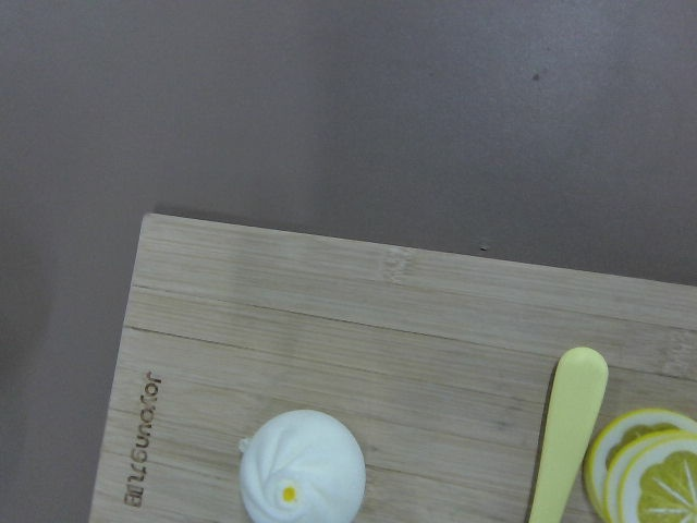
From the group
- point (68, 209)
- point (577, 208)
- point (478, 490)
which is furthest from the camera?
point (68, 209)

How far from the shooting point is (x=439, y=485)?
24.1 cm

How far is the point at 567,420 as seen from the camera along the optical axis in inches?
8.98

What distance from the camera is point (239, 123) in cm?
29.3

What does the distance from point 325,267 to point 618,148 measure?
162 mm

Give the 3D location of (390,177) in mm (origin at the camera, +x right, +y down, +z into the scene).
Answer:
(22, -45, 276)

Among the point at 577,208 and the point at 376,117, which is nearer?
the point at 577,208

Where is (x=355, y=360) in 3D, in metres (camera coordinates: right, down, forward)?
(0.003, 0.050, 0.253)

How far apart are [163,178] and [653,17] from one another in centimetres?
28.1

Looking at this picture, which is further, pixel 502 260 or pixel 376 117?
pixel 376 117

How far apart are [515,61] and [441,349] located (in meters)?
0.158

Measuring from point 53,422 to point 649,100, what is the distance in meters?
0.374

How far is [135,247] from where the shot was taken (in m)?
0.297

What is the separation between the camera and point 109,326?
11.62 inches

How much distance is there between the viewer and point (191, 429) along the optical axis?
0.264 m

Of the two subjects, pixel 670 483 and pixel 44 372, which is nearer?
pixel 670 483

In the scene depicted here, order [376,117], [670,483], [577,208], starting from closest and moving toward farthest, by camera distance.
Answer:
[670,483]
[577,208]
[376,117]

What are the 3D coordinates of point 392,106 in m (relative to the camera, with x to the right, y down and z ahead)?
(0.024, -0.085, 0.279)

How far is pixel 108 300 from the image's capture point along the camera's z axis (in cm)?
29.7

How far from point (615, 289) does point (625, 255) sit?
0.026m

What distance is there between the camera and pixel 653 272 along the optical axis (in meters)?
0.249

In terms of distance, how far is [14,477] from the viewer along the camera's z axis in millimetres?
297

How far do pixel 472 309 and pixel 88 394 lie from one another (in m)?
0.224
